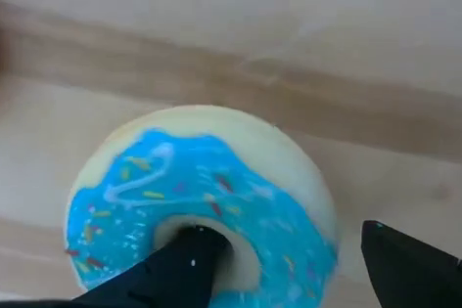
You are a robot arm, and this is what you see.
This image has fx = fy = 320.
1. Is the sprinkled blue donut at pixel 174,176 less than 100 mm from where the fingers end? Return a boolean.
True
